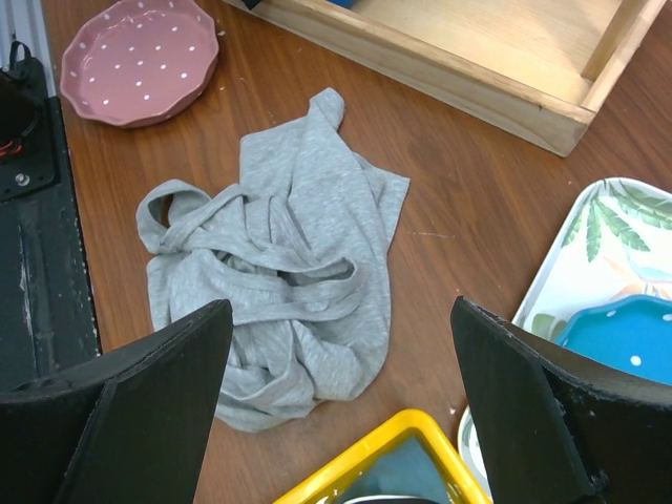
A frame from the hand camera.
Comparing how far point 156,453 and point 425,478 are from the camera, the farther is point 425,478.
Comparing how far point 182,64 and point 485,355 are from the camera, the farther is point 182,64.
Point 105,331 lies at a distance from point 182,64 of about 32.0 centimeters.
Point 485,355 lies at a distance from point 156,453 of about 8.5 centimeters.
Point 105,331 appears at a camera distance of 40.0 centimeters.
